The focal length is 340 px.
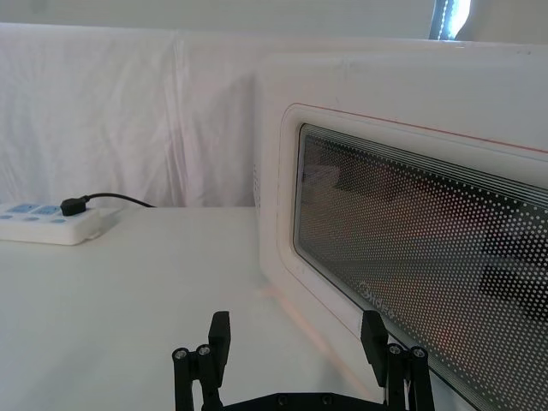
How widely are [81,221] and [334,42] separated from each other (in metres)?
0.509

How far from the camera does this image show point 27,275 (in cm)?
40.5

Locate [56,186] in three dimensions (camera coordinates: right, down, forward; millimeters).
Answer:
(-422, -37, 646)

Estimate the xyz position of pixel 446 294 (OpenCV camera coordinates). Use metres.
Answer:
(0.094, 0.050, 0.187)

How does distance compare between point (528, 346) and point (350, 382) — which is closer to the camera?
point (528, 346)

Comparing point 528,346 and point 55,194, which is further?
point 55,194

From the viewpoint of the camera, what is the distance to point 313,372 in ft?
0.922

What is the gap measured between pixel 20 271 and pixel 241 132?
1.334ft

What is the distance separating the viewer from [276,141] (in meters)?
0.320

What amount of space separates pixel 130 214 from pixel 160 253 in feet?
0.524

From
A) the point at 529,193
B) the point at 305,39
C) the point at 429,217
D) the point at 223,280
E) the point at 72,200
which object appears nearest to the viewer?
the point at 529,193

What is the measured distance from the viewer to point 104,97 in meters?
0.599

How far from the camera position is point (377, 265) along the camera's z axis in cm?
23.3

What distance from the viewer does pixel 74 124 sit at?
2.002 feet

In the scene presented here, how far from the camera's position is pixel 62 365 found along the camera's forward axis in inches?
11.11

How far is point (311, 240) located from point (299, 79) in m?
0.136

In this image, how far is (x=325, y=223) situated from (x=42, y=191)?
0.615 m

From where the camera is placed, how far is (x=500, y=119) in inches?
5.62

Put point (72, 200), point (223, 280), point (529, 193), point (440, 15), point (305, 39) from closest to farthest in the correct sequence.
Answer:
point (529, 193), point (223, 280), point (72, 200), point (305, 39), point (440, 15)

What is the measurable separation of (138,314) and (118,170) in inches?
15.23

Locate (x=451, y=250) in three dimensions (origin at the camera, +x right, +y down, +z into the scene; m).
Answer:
(0.093, 0.024, 0.180)

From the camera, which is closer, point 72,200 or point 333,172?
point 333,172

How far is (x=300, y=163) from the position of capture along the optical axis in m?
0.295
